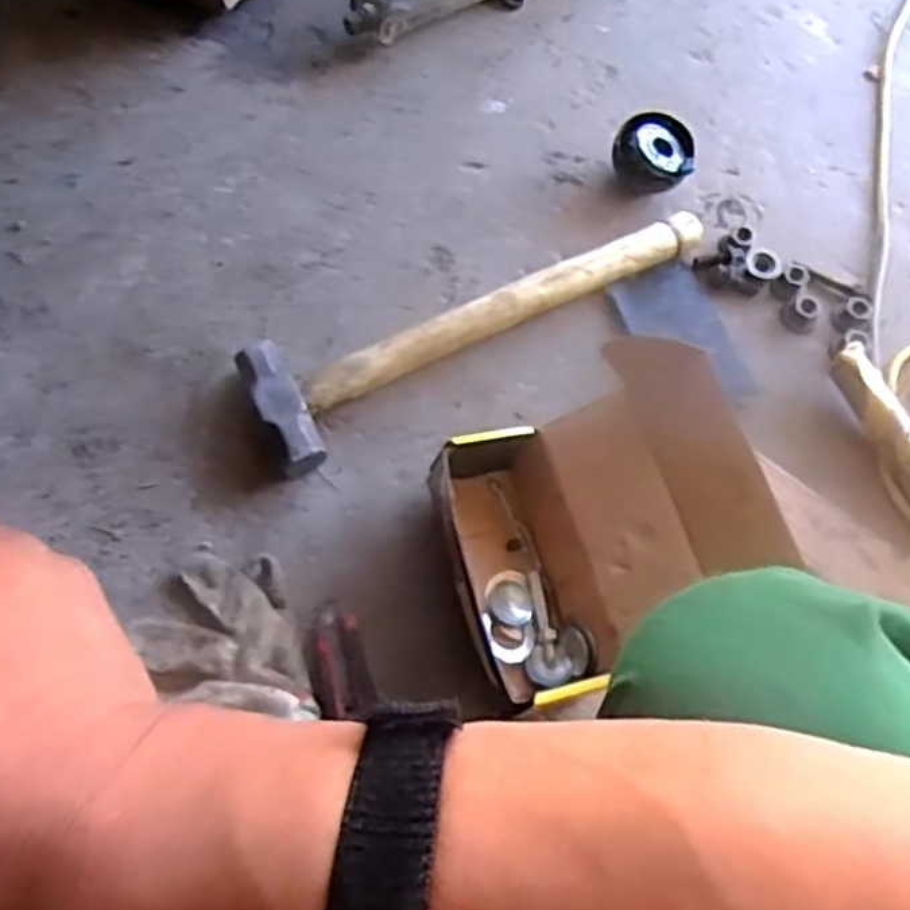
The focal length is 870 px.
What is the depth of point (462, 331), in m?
0.689
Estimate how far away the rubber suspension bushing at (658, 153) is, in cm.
78.0
